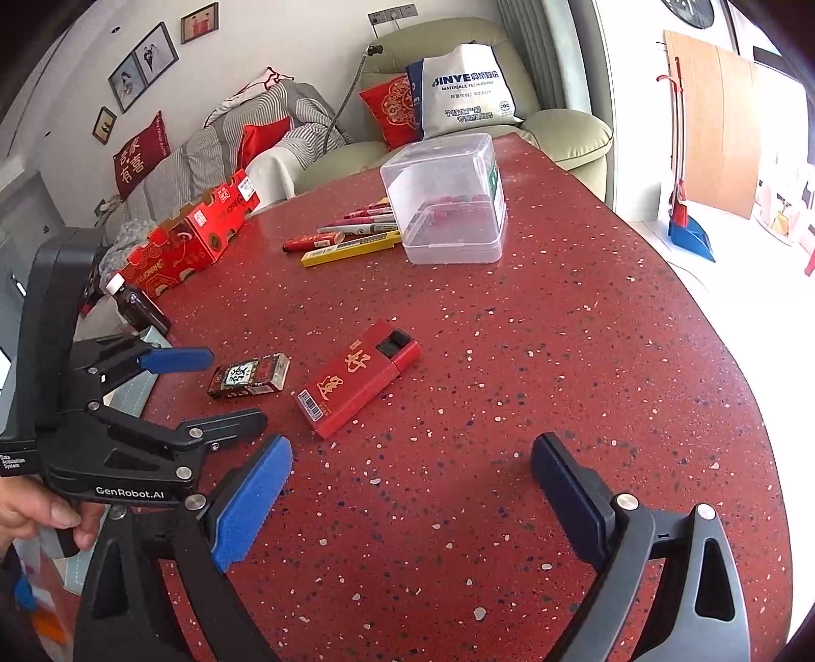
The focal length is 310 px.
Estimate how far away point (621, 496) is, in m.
0.065
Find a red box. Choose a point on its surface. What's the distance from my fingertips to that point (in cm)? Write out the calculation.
Where the fingertips would meet: at (413, 435), depth ≈ 12.9 cm
Red box: at (375, 359), depth ≈ 15.8 cm
Forward = object depth − fingertip depth = 15.8 − 12.9 = 2.9 cm
Right of the fingertips ≈ -1.9 cm
Down from the fingertips ≈ -3.1 cm
Straight-line distance = √(forward² + right² + down²) = √(2.9² + (-1.9)² + (-3.1)²) = 4.7 cm
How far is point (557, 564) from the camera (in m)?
0.084
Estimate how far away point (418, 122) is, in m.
0.858
